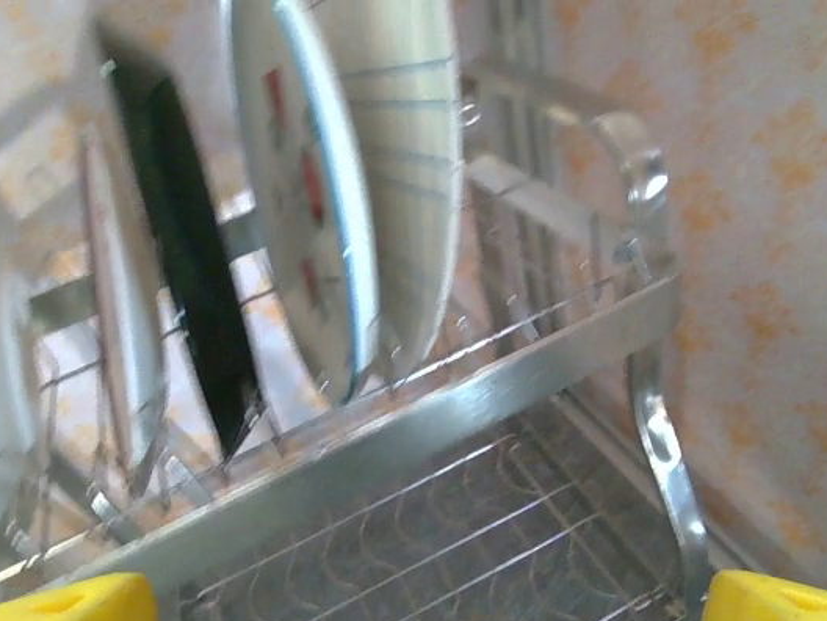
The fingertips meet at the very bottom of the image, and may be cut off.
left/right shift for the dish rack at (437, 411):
right 0.4 centimeters
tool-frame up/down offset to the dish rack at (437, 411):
down 5.0 centimeters
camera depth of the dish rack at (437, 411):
24.6 centimeters
